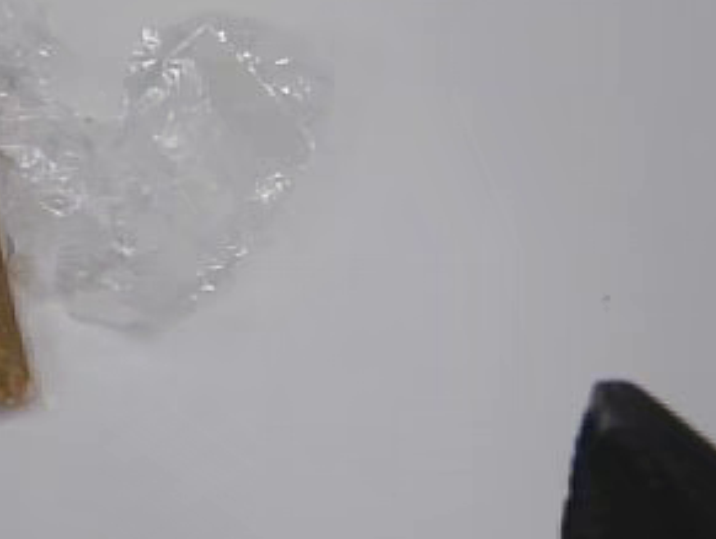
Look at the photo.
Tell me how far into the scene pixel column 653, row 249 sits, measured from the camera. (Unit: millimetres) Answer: 405 mm.
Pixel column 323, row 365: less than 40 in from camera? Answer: Yes.
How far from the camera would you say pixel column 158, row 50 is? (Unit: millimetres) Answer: 444 mm.
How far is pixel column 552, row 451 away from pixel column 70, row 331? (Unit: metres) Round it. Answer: 0.15 m.
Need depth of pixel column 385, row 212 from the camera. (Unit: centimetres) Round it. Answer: 41 cm.
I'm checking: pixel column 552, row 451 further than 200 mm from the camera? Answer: Yes.
